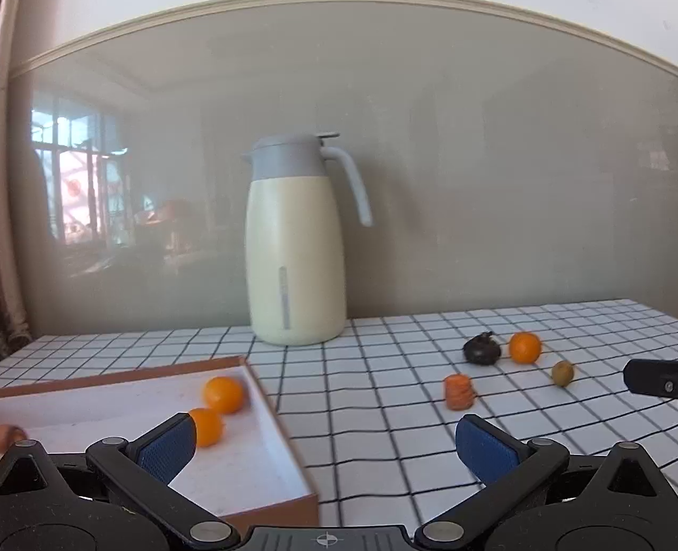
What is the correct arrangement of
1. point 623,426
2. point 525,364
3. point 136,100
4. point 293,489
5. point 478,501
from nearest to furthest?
point 478,501
point 293,489
point 623,426
point 525,364
point 136,100

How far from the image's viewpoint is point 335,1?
0.574 meters

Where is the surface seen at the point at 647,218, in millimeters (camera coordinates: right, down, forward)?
(669, -146, 668)

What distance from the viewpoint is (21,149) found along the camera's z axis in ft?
1.874

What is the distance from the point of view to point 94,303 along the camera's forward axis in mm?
629

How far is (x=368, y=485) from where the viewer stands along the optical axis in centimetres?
23.7

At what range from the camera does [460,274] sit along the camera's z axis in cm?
66.0

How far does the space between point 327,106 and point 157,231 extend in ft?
1.135

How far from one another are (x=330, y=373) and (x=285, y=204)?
0.214 metres

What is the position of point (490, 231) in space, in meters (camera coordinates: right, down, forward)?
(0.261, -0.081, 0.652)

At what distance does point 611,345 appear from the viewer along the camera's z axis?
0.442 m

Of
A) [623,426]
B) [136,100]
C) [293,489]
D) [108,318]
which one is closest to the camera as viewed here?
[293,489]

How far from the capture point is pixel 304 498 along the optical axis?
6.54 inches

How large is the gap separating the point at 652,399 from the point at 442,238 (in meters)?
0.423

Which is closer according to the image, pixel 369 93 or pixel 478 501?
pixel 478 501

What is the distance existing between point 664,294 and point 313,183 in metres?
0.831

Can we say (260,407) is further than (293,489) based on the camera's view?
Yes

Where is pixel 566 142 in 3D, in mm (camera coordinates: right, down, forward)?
(427, -263, 635)

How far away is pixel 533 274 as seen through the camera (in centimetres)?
66.8

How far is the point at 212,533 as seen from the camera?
5.5 centimetres

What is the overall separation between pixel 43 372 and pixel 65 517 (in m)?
0.526

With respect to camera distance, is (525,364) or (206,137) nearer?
(525,364)

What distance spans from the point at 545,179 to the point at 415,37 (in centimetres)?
33.9
